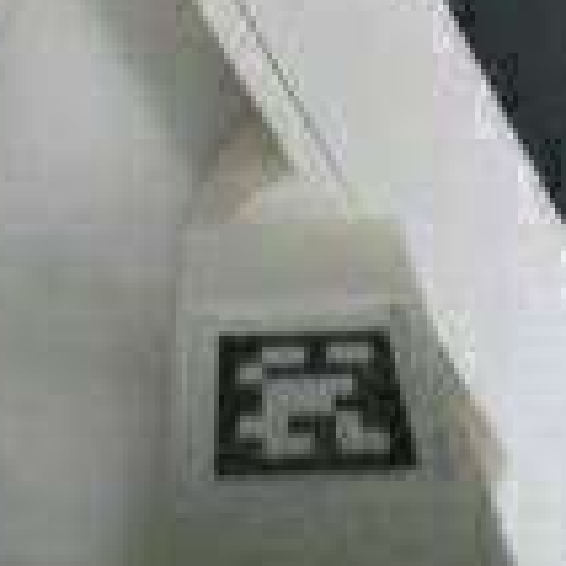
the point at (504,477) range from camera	13.7 cm
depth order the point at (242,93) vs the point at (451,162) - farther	the point at (242,93)
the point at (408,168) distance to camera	12.6 cm
